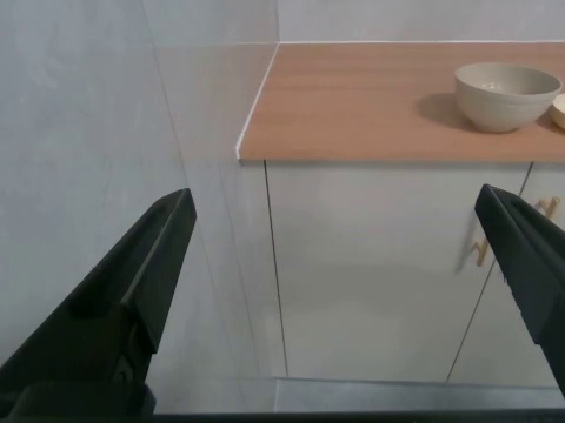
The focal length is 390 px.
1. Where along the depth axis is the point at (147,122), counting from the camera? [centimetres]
The depth is 30.1 centimeters.
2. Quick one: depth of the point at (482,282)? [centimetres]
Its depth is about 58.0 centimeters.
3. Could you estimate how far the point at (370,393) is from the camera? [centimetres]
About 82.8 centimeters.
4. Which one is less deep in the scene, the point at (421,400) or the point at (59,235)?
Pretty sure it's the point at (59,235).
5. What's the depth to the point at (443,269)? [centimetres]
The depth is 57.1 centimeters.
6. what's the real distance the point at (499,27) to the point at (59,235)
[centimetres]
Straight line: 94.1 centimeters.
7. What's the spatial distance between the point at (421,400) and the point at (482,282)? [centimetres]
The distance is about 37.9 centimeters.
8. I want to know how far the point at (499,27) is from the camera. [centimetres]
About 81.0 centimeters.
